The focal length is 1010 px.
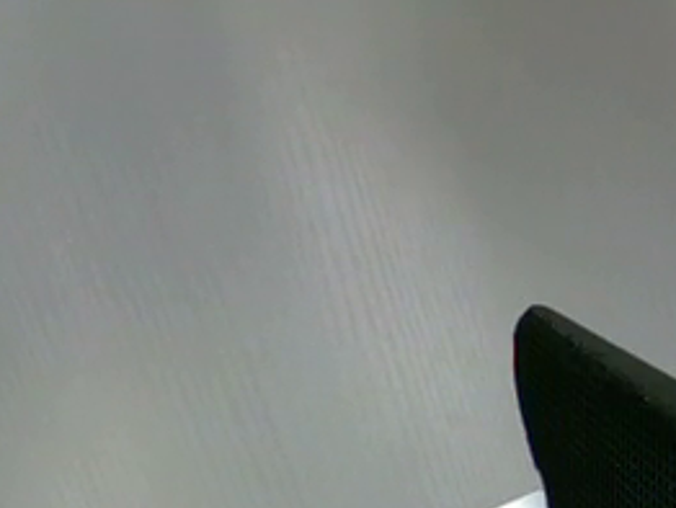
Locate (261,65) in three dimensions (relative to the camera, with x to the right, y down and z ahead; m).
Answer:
(-0.026, -0.064, 0.341)

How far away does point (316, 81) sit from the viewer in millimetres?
347

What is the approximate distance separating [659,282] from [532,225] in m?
0.06

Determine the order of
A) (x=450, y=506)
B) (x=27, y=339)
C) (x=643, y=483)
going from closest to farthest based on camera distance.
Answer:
(x=643, y=483)
(x=27, y=339)
(x=450, y=506)

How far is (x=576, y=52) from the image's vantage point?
1.239 ft

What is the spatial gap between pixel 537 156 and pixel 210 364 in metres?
0.14

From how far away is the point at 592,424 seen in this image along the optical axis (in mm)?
122

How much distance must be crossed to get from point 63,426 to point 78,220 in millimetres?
68

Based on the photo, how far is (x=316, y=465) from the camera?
1.167 ft

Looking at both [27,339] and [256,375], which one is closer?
[27,339]

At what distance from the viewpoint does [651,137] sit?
38.9cm

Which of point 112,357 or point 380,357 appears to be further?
point 380,357

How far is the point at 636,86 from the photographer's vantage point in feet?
1.27

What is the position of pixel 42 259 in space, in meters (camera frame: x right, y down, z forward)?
(-0.097, 0.002, 0.322)

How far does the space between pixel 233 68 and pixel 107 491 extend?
14.8 cm

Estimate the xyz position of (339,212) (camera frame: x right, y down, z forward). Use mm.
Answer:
(0, -15, 353)

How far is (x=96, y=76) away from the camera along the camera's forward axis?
32.3cm

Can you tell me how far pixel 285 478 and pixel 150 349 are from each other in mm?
65

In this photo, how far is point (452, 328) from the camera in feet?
1.21

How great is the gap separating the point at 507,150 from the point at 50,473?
0.20 metres

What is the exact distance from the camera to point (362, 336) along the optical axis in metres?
0.36

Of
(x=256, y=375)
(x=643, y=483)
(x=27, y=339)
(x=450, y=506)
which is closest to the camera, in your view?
(x=643, y=483)

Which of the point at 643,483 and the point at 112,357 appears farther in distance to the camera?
the point at 112,357
